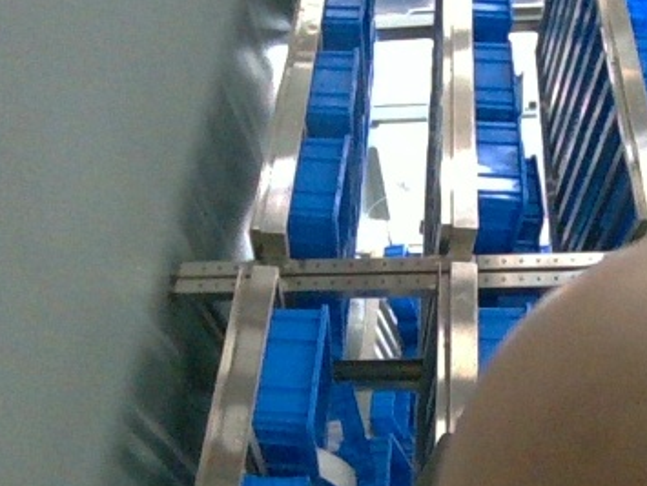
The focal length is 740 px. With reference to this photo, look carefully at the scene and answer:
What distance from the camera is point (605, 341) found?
0.068 m

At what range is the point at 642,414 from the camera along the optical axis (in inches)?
2.44

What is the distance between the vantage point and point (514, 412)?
0.072m

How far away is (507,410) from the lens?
0.073 metres

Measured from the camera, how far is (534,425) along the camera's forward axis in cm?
6.9

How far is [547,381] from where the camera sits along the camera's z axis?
71 millimetres

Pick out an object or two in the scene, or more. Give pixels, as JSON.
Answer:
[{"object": "shelf", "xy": [458, 95]}]

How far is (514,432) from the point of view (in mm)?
71
